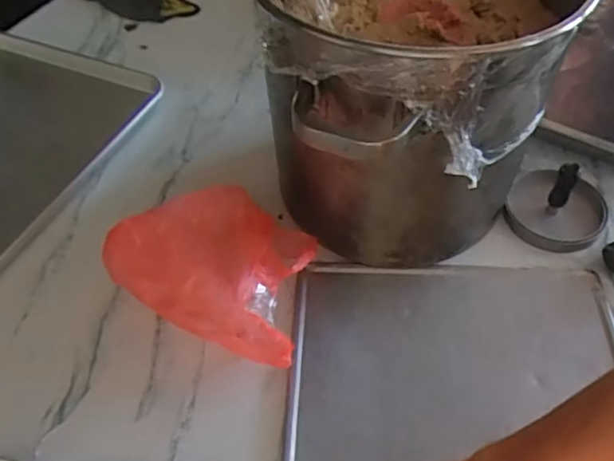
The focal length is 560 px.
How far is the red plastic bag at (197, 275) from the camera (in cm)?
59.6
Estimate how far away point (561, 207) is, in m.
0.635
